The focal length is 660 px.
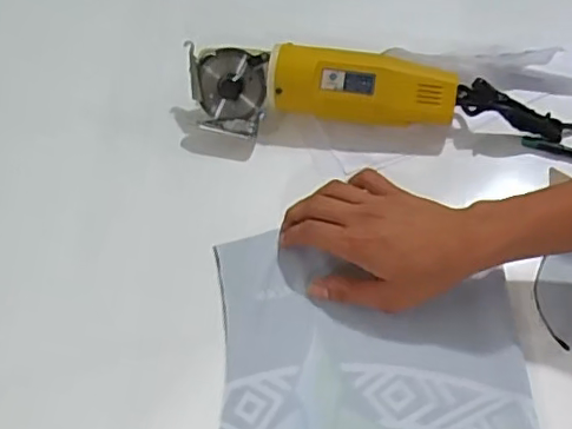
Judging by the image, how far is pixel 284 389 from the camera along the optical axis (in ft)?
1.628

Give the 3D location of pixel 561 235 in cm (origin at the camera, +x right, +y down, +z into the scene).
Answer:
(19.6, 1.4, 45.1)

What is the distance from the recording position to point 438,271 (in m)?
0.485

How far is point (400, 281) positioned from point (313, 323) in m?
0.081

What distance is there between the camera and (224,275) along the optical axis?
0.550 meters

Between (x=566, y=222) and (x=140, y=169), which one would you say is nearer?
(x=566, y=222)

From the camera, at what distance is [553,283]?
1.695 ft

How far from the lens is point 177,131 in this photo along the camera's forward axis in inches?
25.29

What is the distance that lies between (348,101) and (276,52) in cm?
7.8

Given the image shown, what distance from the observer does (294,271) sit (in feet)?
1.806

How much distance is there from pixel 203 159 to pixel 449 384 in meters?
0.303

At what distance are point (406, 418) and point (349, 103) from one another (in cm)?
27.8

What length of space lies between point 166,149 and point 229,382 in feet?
0.799

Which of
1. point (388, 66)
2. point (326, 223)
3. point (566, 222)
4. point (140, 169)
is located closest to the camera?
point (566, 222)

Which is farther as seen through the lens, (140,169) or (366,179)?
(140,169)

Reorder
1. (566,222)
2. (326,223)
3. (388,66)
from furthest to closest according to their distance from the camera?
(388,66) > (326,223) > (566,222)

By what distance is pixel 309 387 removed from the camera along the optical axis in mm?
495

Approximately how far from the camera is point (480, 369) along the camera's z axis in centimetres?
48.4

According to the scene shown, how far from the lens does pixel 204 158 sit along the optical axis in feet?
2.051

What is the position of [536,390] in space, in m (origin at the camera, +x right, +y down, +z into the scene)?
(0.189, 0.133, 0.478)

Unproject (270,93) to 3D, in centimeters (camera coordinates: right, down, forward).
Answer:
(-1.3, -11.0, 61.2)

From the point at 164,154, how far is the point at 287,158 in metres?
0.119

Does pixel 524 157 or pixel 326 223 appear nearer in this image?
pixel 326 223
